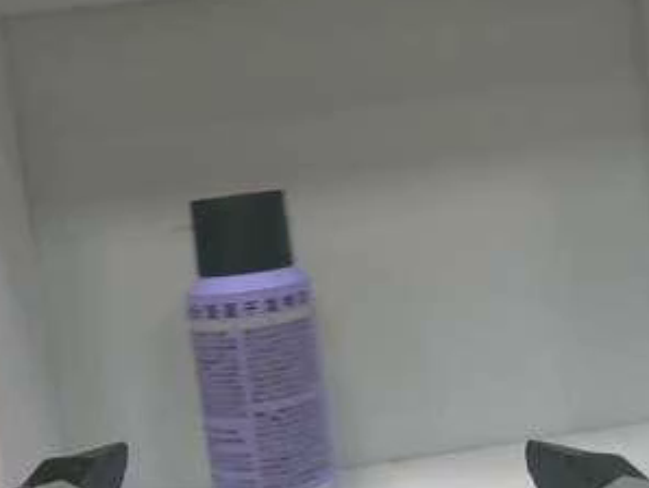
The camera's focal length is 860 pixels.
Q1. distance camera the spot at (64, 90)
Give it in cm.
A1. around 32.4 centimeters

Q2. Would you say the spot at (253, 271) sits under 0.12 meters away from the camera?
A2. no

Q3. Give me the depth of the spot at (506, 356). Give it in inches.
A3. around 13.6 inches

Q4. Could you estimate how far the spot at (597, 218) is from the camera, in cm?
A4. around 34.6 centimeters

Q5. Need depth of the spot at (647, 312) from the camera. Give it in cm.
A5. around 34.9 centimeters

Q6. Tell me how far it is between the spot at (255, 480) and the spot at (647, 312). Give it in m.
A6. around 0.175 meters

